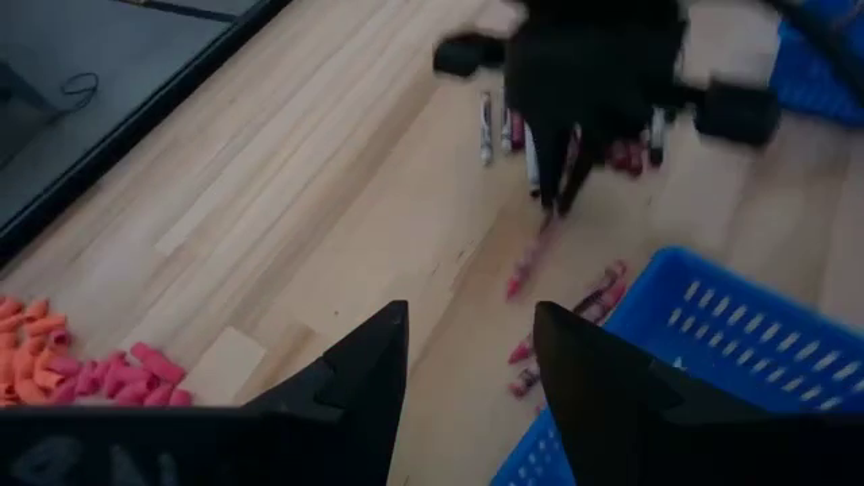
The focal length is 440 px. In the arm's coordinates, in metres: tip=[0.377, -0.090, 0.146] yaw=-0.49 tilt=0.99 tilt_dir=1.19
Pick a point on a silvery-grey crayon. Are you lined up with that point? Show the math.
Silvery-grey crayon: pixel (488, 95)
Going straight down, the gripper lands at: (501, 449)
Gap right in the image ≈ 0.012 m (measured parallel to the ground, though from here the point appears left of the landing spot)
Gap up in the image ≈ 0.274 m
Image right, in the arm's axes = (cos(yaw), sin(yaw)) = (cos(-0.49), sin(-0.49)) = (0.882, -0.471)
Image up, in the arm's axes = (-sin(yaw), cos(yaw)) = (0.471, 0.882)
Move = gap right × image right + gap up × image up = 0.012 × (0.882, -0.471) + 0.274 × (0.471, 0.882) = (0.140, 0.236) m
New position = tip + move = (0.377, -0.090) + (0.140, 0.236) = (0.517, 0.146) m
Distance to move = √(0.140² + 0.236²) = 0.274 m
Lined up (within 0.02 m)? 0.274 ≥ 0.02, so no
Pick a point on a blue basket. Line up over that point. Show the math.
Blue basket: pixel (712, 323)
Going straight down, the gripper lands at: (501, 449)
Gap right in the image ≈ 0.109 m
Gap up in the image ≈ 0.047 m
Image right, in the arm's axes = (cos(yaw), sin(yaw)) = (cos(-0.49), sin(-0.49)) = (0.882, -0.471)
Image up, in the arm's axes = (-sin(yaw), cos(yaw)) = (0.471, 0.882)
Move = gap right × image right + gap up × image up = 0.109 × (0.882, -0.471) + 0.047 × (0.471, 0.882) = (0.118, -0.010) m
New position = tip + move = (0.377, -0.090) + (0.118, -0.010) = (0.495, -0.100) m
Distance to move = √(0.118² + (-0.010)²) = 0.118 m
Lined up before the move (within 0.02 m)? 0.118 ≥ 0.02, so no
